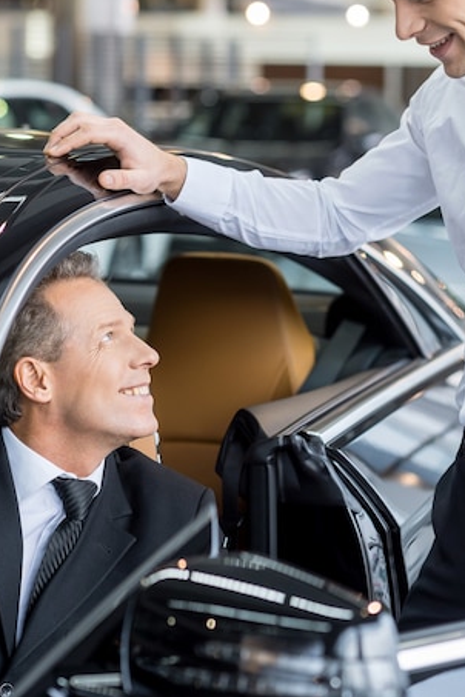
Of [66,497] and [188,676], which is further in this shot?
[66,497]

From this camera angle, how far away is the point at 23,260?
194 cm

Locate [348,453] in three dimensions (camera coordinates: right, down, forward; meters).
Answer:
(0.19, 0.17, 2.69)

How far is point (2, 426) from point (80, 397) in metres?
0.12

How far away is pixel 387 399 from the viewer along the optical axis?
290cm

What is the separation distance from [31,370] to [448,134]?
2.31ft

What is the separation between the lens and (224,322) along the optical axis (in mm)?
3118

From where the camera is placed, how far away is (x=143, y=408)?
2.39 meters

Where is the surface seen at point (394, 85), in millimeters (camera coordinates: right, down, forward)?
(4333, -7023, 43051)

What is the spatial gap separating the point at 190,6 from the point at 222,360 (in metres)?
44.0

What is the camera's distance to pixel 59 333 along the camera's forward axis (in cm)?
237

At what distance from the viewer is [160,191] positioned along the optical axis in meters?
2.40

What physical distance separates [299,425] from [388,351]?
18.8 inches

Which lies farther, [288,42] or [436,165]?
[288,42]

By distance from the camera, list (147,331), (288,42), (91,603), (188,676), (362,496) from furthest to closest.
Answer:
(288,42), (147,331), (362,496), (91,603), (188,676)

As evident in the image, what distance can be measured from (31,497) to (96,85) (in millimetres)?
19143

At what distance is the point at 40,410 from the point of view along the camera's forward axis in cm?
236

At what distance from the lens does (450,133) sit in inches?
94.0

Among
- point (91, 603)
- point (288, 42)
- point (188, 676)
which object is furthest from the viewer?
point (288, 42)

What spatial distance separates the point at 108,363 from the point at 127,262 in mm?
4133

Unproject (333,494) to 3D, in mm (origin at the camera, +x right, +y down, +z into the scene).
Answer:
(161, 234, 2597)

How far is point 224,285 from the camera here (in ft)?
10.2

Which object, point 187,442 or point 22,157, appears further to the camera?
point 187,442
